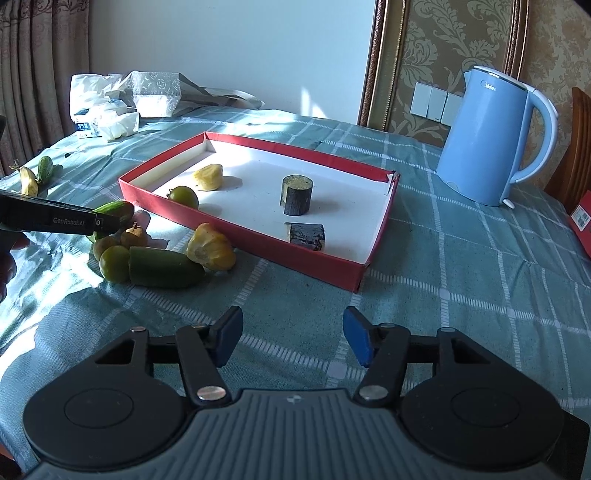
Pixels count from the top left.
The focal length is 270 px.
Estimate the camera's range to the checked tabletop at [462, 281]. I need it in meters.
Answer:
0.257m
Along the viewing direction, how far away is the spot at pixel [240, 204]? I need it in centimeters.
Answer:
32.1cm
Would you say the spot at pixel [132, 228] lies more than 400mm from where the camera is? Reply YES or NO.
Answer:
NO
